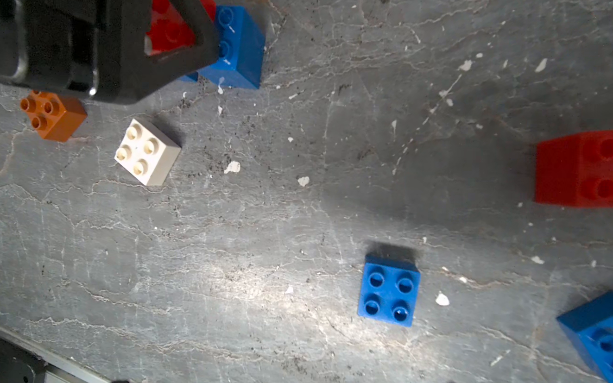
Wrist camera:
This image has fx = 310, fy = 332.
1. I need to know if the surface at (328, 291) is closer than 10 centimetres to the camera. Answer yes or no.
no
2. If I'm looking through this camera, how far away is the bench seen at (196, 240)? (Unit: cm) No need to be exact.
Roughly 23 centimetres.
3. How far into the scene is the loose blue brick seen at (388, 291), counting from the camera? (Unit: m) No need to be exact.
Its depth is about 0.18 metres.
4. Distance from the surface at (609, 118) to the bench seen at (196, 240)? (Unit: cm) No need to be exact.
Approximately 26 centimetres.
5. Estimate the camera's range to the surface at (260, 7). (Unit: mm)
Depth: 214 millimetres.
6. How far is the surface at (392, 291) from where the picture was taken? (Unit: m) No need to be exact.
It's 0.18 metres away.
